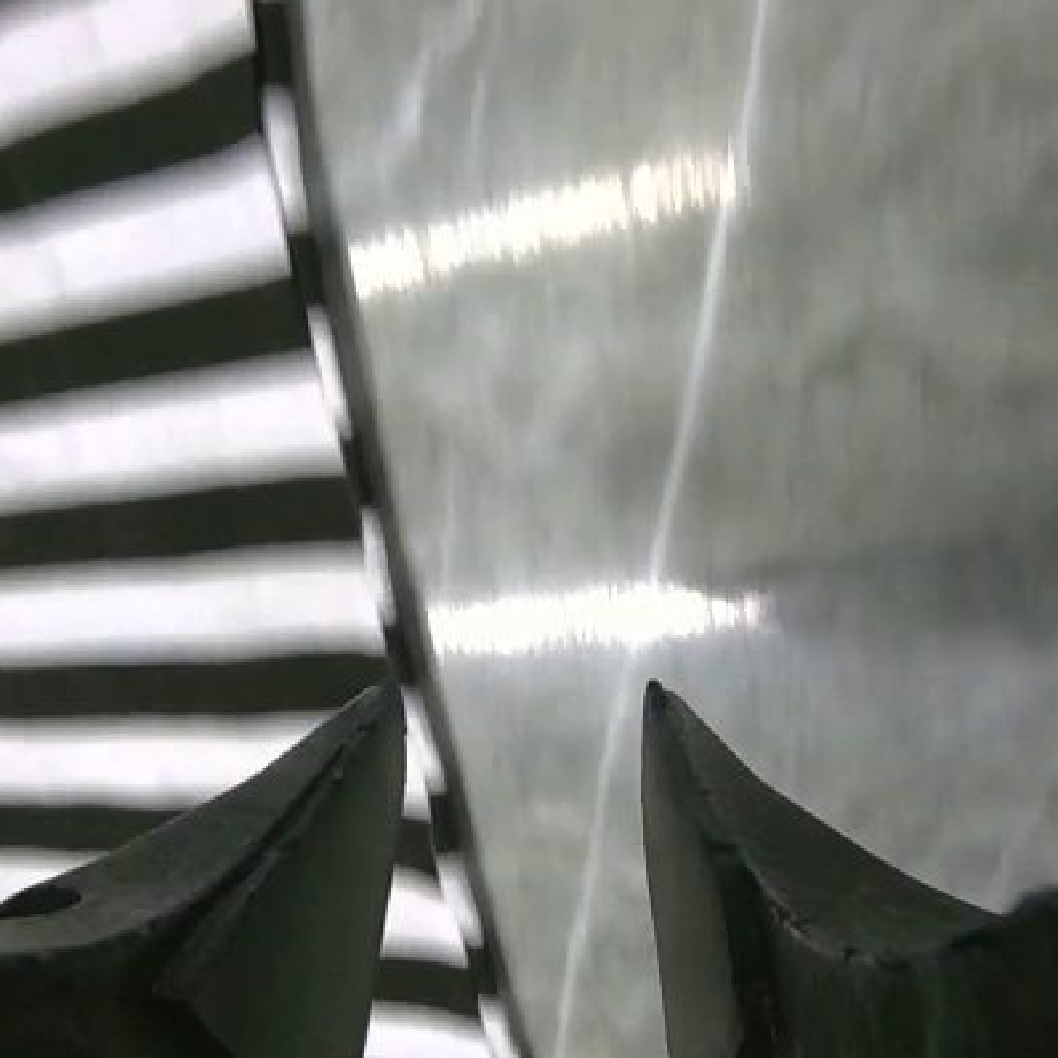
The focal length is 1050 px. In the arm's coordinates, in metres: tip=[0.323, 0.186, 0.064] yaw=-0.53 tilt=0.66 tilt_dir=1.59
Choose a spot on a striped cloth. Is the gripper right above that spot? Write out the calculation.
Striped cloth: at (35, 517)
Going straight down, the gripper lands at: (634, 602)
Error right in the image ≈ -0.144 m
Error up in the image ≈ 0.003 m
Image right, in the arm's axes = (cos(yaw), sin(yaw)) = (cos(-0.53), sin(-0.53)) = (0.863, -0.506)
Image up, in the arm's axes = (-sin(yaw), cos(yaw)) = (0.506, 0.863)
Move = error right × image right + error up × image up = -0.144 × (0.863, -0.506) + 0.003 × (0.506, 0.863) = (-0.123, 0.075) m
New position = tip + move = (0.323, 0.186) + (-0.123, 0.075) = (0.200, 0.261) m
Distance to move = √((-0.123)² + 0.075²) = 0.144 m
Lined up (within 0.02 m)? 0.144 ≥ 0.02, so no
